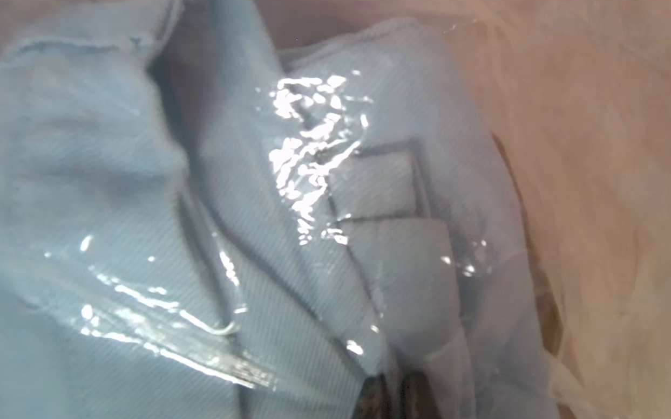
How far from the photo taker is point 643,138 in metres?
0.183

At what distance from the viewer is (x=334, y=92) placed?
9.0cm

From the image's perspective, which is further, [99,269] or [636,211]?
[636,211]

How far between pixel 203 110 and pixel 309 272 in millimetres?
45

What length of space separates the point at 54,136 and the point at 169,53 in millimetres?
30

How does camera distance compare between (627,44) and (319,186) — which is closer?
(319,186)

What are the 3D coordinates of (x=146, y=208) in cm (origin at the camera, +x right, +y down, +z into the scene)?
(-4.1, 0.0, 8.8)

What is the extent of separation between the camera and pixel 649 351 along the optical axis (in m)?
0.169

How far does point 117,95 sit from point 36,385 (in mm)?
67

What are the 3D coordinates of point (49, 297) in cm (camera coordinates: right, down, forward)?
(-6.5, 1.9, 9.5)

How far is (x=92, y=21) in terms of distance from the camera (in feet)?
0.287

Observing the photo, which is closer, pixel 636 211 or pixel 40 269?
pixel 40 269

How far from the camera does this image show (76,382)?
3.79 inches

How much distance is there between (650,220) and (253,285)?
212 mm

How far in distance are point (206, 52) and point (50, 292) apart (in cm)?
6.3

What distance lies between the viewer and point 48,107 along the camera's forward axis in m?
0.091

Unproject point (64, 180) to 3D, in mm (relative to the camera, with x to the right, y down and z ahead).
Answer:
(-59, -6, 91)

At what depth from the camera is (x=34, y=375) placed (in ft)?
0.322

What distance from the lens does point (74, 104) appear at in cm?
8.9

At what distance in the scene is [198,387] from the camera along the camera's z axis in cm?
9.6
